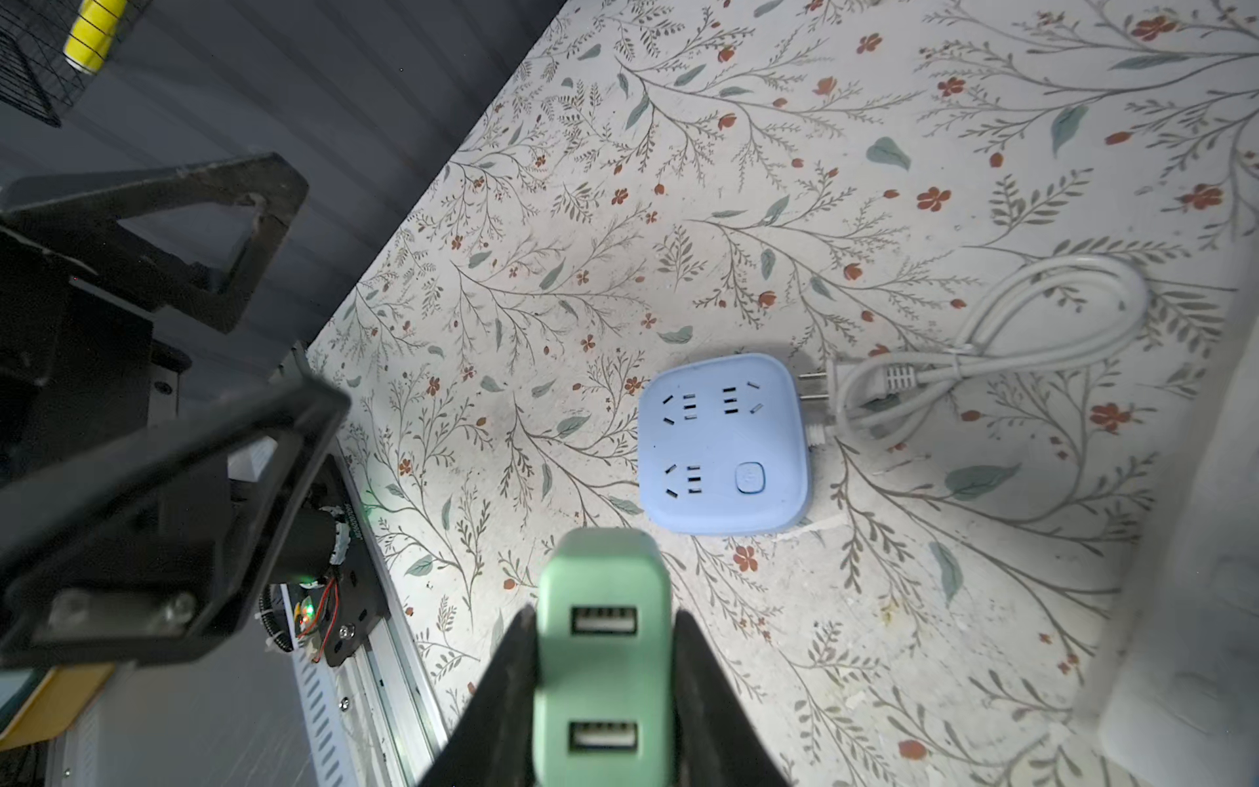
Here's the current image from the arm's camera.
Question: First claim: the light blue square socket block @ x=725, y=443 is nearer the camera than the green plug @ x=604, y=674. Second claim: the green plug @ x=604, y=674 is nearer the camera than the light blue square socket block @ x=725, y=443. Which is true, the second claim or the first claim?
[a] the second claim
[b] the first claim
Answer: a

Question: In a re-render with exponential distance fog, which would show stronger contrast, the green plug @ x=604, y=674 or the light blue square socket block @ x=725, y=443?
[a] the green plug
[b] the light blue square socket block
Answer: a

